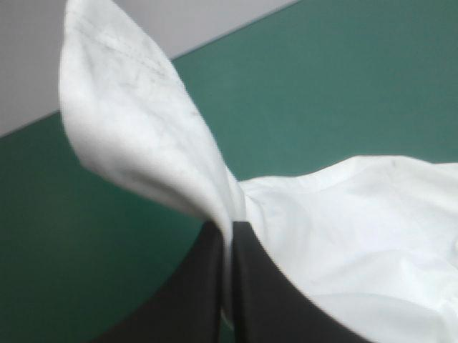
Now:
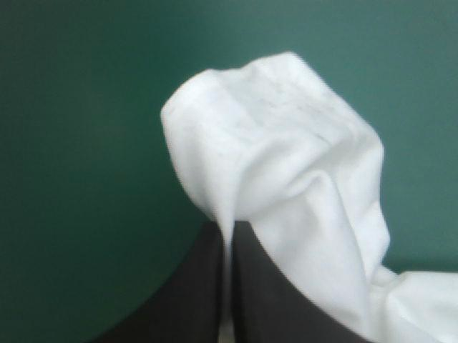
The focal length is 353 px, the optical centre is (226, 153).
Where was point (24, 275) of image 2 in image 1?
[105, 242]
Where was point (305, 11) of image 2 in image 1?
[227, 127]
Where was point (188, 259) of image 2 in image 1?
on the gripper
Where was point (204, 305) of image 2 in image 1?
on the gripper
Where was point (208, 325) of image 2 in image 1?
on the gripper
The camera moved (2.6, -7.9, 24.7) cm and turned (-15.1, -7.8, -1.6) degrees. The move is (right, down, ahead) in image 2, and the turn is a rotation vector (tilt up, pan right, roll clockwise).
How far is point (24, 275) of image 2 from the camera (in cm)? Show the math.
Same point in image 1: (105, 242)
Lens distortion: small
Without the rotation = (105, 242) rotated by (15.1, 7.8, 1.6) degrees = (158, 143)
Parallax in x = 158 - 24 = 134 px
Pixels from centre = 158 - 226 = -68 px
Depth = (focal length * move right - pixels from centre * move ahead) / parallax = (353 * 2.6 - (-68) * 24.7) / 134 = (917.8 - (-1679.6)) / 134 = 2597.4 / 134 = 19.4 cm
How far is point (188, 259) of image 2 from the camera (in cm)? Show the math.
Same point in image 1: it moves with the camera, so can't triangulate
Estimated depth ≈ 9.0 cm
